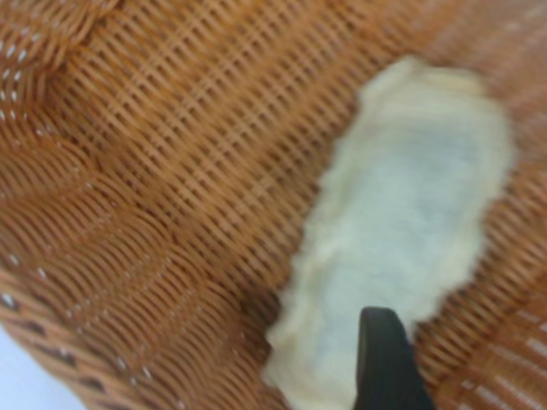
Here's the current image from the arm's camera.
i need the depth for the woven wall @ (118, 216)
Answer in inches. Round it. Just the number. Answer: 9
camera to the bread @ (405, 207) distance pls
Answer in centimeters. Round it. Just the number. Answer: 20
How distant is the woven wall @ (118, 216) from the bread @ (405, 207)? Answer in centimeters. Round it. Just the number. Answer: 12
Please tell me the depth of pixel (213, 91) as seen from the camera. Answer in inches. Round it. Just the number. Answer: 10
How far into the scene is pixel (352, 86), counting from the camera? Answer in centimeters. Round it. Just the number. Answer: 24
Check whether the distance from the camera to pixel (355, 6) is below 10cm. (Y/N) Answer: N
